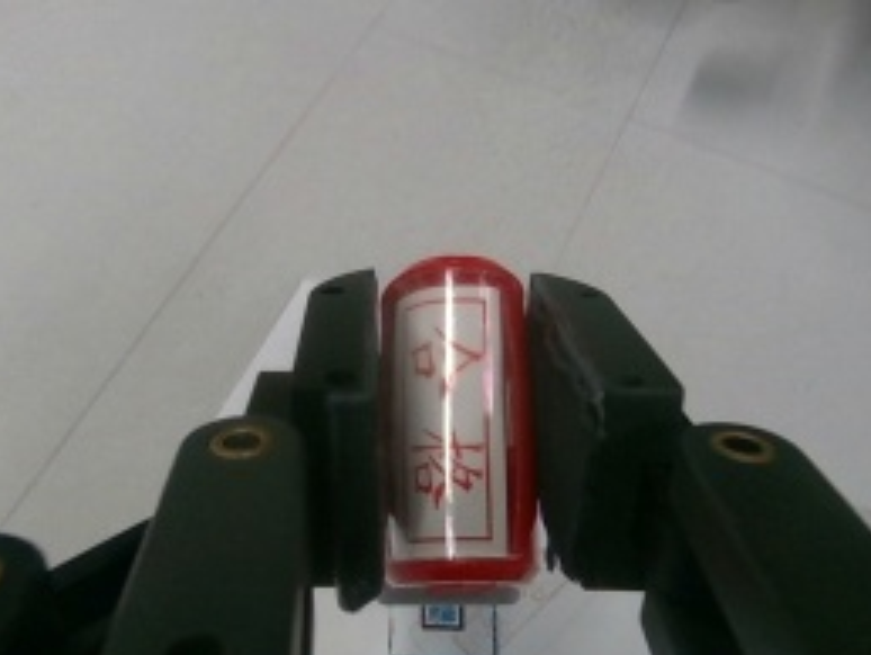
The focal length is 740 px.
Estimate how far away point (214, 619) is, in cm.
5.7
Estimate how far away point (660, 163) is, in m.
0.225
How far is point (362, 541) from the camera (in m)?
0.090
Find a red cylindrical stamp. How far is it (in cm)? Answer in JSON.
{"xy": [454, 312], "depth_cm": 10.6}
